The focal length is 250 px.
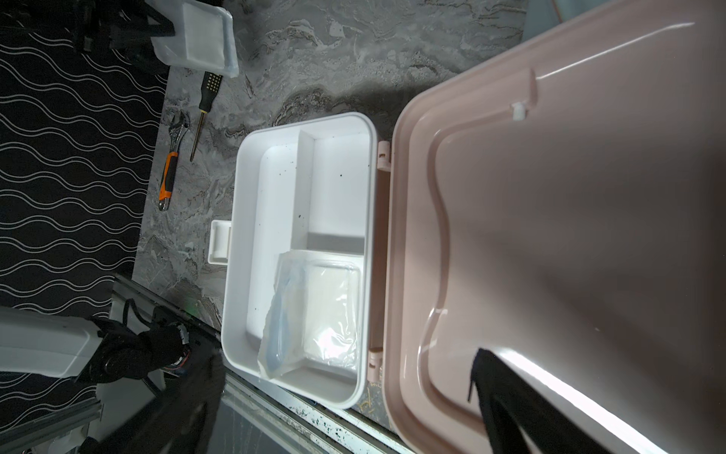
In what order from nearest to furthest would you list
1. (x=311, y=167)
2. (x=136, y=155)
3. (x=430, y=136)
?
(x=430, y=136) → (x=311, y=167) → (x=136, y=155)

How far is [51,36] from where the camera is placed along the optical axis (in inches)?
19.60

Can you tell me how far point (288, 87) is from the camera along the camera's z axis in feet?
1.375

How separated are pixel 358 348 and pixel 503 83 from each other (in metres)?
0.200

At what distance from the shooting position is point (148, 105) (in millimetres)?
635

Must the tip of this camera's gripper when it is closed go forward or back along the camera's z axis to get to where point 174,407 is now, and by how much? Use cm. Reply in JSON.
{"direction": "back", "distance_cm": 2.5}

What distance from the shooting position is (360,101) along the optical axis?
1.169 feet

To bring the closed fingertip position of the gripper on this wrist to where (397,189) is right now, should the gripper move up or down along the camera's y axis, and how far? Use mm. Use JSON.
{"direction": "up", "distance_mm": 74}

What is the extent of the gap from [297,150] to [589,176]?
0.209 metres

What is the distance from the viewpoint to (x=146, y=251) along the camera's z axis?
22.82 inches

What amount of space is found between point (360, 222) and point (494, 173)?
0.107m

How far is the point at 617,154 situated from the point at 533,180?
33 mm

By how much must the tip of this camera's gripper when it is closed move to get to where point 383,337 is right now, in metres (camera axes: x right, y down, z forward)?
(0.024, 0.033, 0.102)

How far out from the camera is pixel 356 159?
230 millimetres

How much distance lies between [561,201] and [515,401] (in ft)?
0.348

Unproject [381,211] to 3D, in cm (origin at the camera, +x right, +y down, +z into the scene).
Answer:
(2.3, -0.8, 19.9)

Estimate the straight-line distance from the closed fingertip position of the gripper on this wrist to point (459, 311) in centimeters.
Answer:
10.4

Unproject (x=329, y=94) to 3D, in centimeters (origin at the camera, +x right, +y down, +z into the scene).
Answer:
(-3.3, -17.9, 38.2)

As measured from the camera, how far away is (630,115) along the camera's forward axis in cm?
11.4

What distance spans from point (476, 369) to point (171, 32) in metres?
0.425

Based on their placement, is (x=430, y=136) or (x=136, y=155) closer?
(x=430, y=136)

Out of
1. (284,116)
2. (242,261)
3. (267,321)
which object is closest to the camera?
(267,321)

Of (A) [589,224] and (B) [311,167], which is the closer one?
(A) [589,224]

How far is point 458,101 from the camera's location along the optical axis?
0.548 feet

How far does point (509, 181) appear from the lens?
0.150 meters

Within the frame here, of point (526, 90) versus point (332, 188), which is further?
point (332, 188)

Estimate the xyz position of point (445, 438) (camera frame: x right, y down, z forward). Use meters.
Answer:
(0.063, 0.136, 0.171)
